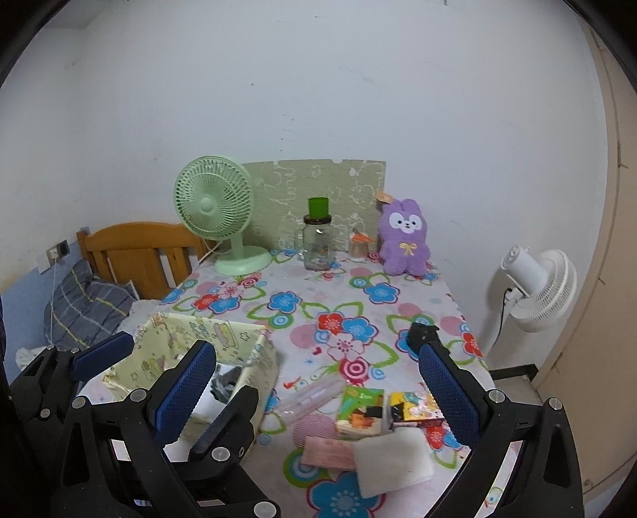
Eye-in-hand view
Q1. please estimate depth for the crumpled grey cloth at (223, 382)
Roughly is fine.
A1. About 28 cm

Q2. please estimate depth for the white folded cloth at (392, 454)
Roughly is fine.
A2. About 21 cm

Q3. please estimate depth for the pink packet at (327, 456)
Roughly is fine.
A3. About 23 cm

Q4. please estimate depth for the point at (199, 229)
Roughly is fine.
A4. About 56 cm

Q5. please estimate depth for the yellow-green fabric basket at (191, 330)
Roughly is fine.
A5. About 33 cm

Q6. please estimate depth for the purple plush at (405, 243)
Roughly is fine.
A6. About 60 cm

